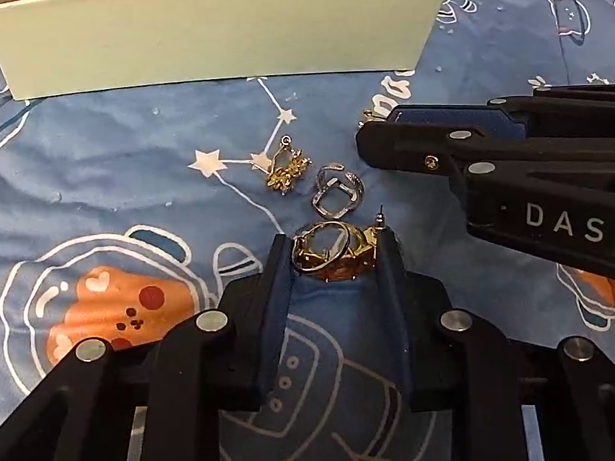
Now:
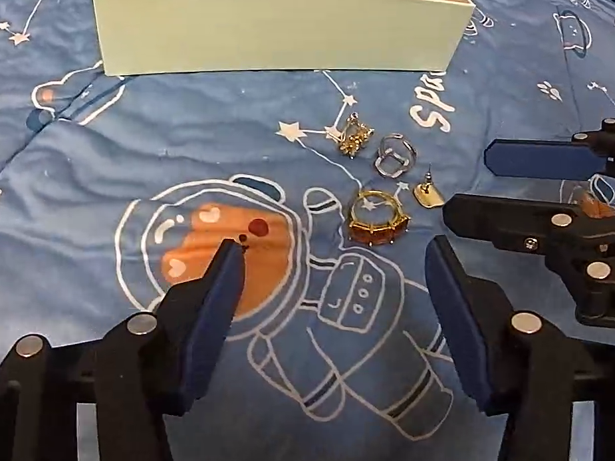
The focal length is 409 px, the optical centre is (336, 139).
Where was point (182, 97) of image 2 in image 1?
[86, 124]
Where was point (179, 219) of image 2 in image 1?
[63, 287]
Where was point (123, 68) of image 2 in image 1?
[28, 91]
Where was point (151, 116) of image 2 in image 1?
[51, 150]
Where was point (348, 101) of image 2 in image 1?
[285, 118]
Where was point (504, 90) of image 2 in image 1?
[488, 90]
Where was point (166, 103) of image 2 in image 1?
[68, 133]
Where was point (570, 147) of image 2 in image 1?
moved
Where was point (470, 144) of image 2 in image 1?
hidden
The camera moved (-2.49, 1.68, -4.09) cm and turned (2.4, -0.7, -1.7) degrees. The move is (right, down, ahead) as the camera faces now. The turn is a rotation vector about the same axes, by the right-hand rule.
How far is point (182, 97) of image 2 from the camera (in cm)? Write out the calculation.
Same point in image 1: (86, 124)
Lens distortion: too large to triangulate
Depth by eye ≈ 18.2 cm
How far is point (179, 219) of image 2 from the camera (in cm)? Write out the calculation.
Same point in image 1: (63, 287)
Lens distortion: too large to triangulate
Depth by eye ≈ 13.7 cm
